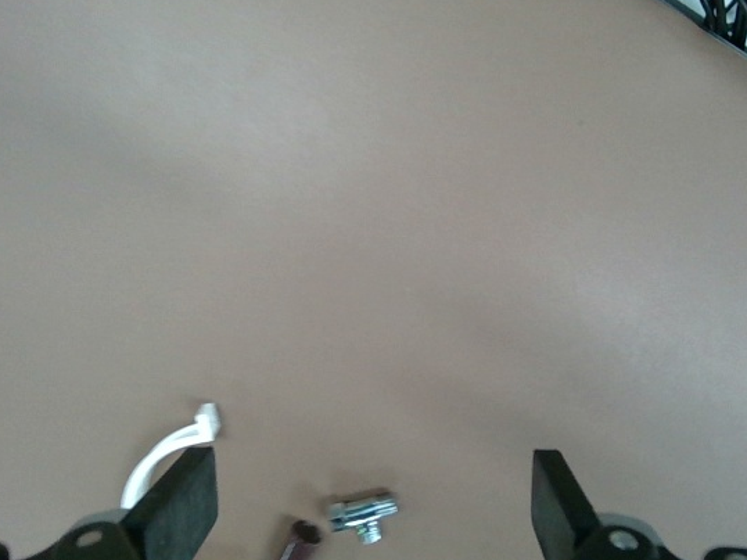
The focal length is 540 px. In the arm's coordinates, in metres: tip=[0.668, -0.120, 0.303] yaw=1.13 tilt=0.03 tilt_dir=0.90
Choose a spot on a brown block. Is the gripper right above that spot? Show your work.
Brown block: at (294, 557)
Spot straight below the gripper: (385, 314)
Error right in the image ≈ -0.084 m
Error up in the image ≈ -0.212 m
Image right, in the arm's axes = (cos(yaw), sin(yaw)) = (cos(1.13), sin(1.13)) = (0.427, 0.904)
Image up, in the arm's axes = (-sin(yaw), cos(yaw)) = (-0.904, 0.427)
Move = error right × image right + error up × image up = -0.084 × (0.427, 0.904) + (-0.212) × (-0.904, 0.427) = (0.156, -0.166) m
Target = tip + move = (0.668, -0.120) + (0.156, -0.166) = (0.824, -0.286) m
Distance to move = √(0.156² + (-0.166)²) = 0.228 m
Lined up (within 0.02 m)? 0.228 ≥ 0.02, so no
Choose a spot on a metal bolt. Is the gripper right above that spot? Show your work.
Metal bolt: at (363, 510)
Spot straight below the gripper: (385, 314)
Error right in the image ≈ -0.023 m
Error up in the image ≈ -0.174 m
Image right, in the arm's axes = (cos(yaw), sin(yaw)) = (cos(1.13), sin(1.13)) = (0.427, 0.904)
Image up, in the arm's axes = (-sin(yaw), cos(yaw)) = (-0.904, 0.427)
Move = error right × image right + error up × image up = -0.023 × (0.427, 0.904) + (-0.174) × (-0.904, 0.427) = (0.147, -0.095) m
Target = tip + move = (0.668, -0.120) + (0.147, -0.095) = (0.815, -0.215) m
Distance to move = √(0.147² + (-0.095)²) = 0.175 m
Lined up (within 0.02 m)? 0.175 ≥ 0.02, so no
